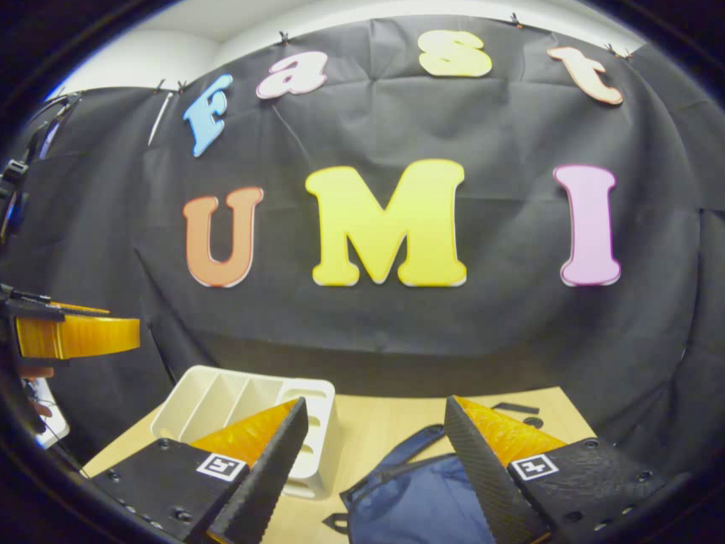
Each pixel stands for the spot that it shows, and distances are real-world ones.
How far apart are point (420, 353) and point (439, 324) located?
9.6 cm

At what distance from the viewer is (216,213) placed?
0.751m

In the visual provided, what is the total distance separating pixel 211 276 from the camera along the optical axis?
0.786m

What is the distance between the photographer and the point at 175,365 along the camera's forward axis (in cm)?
90.2

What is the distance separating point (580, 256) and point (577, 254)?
0.011 metres

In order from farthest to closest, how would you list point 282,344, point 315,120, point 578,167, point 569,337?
point 282,344
point 315,120
point 569,337
point 578,167

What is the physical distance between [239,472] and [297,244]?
677 mm

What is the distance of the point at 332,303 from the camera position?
2.278ft

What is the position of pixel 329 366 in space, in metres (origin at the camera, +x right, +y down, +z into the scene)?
(-0.092, 0.290, 0.719)

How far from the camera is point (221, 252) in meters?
0.764

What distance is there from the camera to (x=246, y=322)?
770 mm

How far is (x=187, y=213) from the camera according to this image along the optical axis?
77.8cm

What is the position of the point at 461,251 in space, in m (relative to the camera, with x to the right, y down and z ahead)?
(0.217, -0.056, 0.588)

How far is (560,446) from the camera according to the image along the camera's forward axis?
64mm

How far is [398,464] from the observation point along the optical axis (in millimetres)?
423

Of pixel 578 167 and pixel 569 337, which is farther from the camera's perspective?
pixel 569 337

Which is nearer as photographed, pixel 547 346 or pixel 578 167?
pixel 578 167

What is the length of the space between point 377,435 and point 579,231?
708 mm

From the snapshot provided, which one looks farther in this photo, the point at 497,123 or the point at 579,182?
the point at 497,123

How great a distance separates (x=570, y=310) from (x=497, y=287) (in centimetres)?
20.0

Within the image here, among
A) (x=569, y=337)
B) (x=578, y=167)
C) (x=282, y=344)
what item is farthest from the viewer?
(x=282, y=344)

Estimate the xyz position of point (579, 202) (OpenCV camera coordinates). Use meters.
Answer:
(0.476, -0.196, 0.466)

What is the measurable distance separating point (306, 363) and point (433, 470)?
481mm
